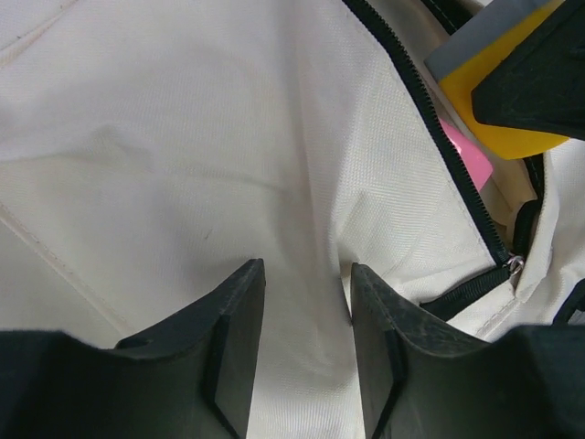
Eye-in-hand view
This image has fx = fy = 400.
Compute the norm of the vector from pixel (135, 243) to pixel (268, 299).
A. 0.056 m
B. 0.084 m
A
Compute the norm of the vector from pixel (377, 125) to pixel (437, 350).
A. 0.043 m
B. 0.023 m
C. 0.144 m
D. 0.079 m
D
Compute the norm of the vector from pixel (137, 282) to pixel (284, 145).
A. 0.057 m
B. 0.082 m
B
